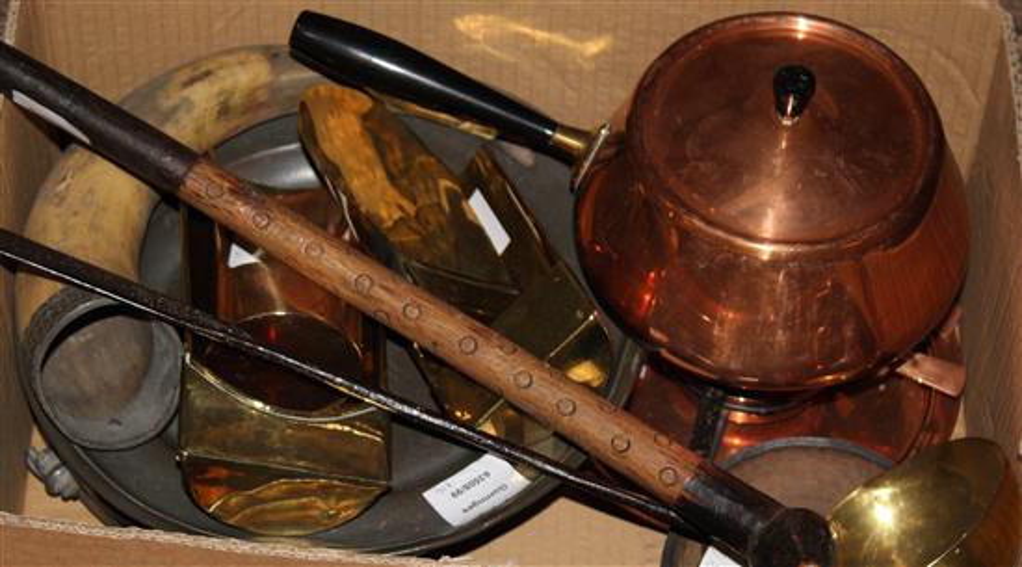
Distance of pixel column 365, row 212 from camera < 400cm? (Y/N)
Y
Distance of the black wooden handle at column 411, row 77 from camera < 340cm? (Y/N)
Y
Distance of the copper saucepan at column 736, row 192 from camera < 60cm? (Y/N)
N
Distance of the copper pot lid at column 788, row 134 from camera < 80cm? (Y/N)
N
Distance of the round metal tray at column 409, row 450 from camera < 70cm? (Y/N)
N
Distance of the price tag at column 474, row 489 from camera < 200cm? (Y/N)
Y
